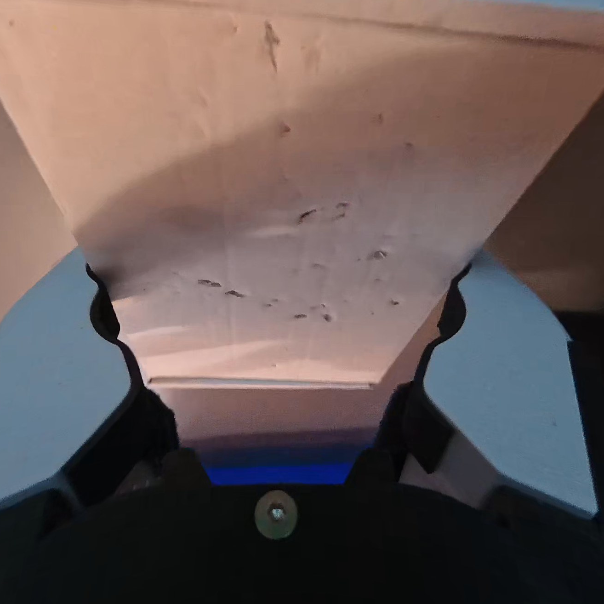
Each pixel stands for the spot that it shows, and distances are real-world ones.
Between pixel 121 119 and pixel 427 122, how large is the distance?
0.179 feet

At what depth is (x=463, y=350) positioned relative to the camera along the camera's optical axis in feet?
0.27

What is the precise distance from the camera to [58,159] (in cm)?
6.7

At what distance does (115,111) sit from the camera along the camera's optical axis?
5.9cm

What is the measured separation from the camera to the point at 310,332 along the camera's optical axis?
0.13m

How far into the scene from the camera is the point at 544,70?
0.06 m

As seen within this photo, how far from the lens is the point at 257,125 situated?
6.3 cm

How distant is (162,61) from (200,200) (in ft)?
0.10

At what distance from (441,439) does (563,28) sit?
0.221ft

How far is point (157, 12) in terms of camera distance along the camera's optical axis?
47mm

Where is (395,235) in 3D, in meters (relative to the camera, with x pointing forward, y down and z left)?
(0.090, -0.017, -0.022)

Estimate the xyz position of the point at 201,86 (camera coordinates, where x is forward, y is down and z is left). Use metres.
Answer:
(0.056, -0.036, 0.017)

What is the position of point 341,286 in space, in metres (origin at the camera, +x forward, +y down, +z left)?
(0.108, -0.005, -0.011)

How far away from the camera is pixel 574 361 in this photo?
8.1cm

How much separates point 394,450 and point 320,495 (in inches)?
3.71

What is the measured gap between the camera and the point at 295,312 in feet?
0.39
